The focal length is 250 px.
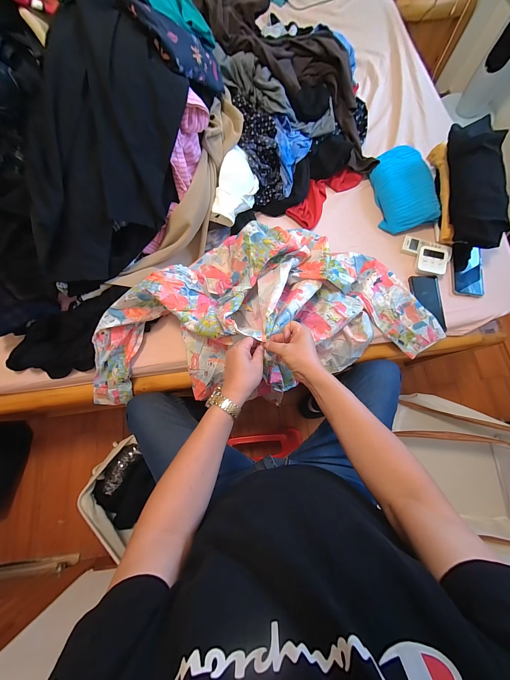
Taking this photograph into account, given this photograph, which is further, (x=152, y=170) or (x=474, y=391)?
(x=474, y=391)

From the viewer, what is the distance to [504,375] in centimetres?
111.5

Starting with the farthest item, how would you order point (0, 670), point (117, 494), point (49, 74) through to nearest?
1. point (117, 494)
2. point (0, 670)
3. point (49, 74)

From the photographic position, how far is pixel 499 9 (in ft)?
3.80

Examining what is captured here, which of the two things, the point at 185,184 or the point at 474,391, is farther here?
the point at 474,391

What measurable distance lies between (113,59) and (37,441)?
131.4 centimetres

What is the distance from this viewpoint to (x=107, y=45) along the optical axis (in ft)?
1.42

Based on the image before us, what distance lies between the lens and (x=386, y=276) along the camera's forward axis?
660 millimetres

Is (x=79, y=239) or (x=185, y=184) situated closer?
(x=79, y=239)

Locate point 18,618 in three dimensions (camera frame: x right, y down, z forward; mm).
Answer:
(-676, 795, 705)

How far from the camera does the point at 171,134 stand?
0.52 meters

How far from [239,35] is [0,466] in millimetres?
1653

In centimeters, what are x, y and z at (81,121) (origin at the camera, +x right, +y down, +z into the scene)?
(-31.5, -39.8, 44.9)

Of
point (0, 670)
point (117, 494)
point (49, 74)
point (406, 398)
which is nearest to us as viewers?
point (49, 74)

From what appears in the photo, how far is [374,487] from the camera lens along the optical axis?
37.0 cm

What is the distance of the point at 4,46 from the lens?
1.367 ft

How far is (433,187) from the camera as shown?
731 mm

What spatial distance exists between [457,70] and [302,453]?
2182 mm

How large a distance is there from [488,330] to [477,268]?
0.18m

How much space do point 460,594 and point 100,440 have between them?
1.23 m

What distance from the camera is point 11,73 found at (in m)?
0.43

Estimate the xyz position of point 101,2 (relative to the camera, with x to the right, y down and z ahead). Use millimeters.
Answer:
(-265, -581, 425)

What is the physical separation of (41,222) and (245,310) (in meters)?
0.46
